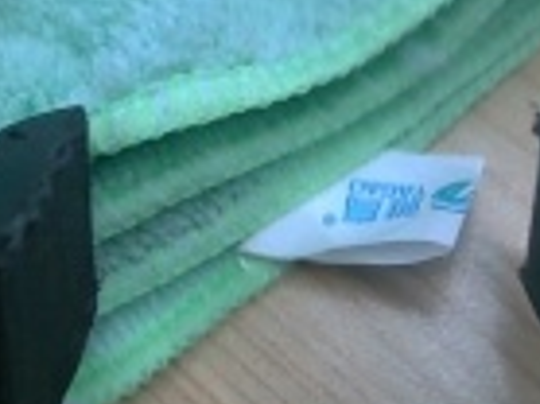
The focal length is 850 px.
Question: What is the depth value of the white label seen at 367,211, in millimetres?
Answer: 120 mm from the camera.

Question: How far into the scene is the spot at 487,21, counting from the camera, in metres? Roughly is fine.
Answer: Looks like 0.12 m.

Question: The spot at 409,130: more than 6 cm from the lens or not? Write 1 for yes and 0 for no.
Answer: 1

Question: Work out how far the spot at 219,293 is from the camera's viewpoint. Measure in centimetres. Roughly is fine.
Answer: The camera is 12 cm from the spot at 219,293.

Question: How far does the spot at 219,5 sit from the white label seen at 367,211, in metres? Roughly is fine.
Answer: roughly 0.04 m

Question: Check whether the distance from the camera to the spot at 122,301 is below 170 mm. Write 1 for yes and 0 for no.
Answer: 1

